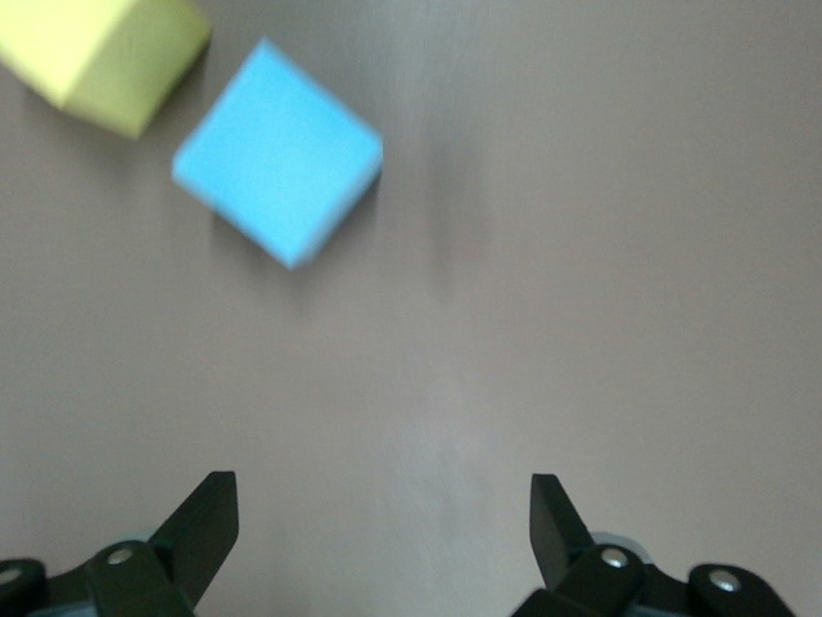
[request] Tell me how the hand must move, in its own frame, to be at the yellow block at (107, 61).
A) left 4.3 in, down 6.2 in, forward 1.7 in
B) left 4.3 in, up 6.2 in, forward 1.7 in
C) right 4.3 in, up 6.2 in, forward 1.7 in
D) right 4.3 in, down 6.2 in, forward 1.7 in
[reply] B) left 4.3 in, up 6.2 in, forward 1.7 in
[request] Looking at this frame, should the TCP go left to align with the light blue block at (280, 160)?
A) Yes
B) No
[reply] A) Yes
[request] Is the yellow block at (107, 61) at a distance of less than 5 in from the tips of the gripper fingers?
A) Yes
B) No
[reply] B) No
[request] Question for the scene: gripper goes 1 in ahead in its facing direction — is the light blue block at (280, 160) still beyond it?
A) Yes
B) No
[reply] A) Yes
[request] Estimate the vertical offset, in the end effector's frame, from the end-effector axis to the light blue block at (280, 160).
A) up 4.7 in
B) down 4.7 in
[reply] A) up 4.7 in
